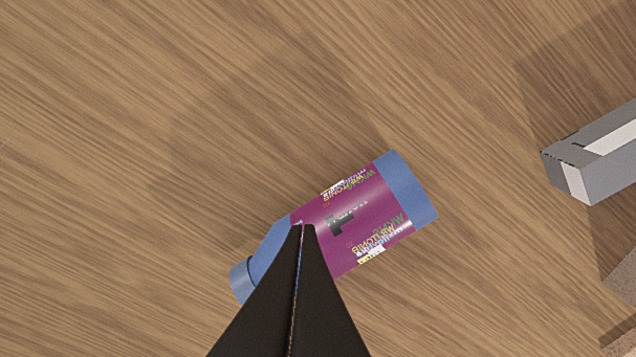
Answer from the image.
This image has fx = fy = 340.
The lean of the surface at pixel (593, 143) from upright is 0°.
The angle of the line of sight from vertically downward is 23°.
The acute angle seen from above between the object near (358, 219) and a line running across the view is 33°.
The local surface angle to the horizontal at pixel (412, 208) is 2°.
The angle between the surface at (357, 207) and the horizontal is 41°.
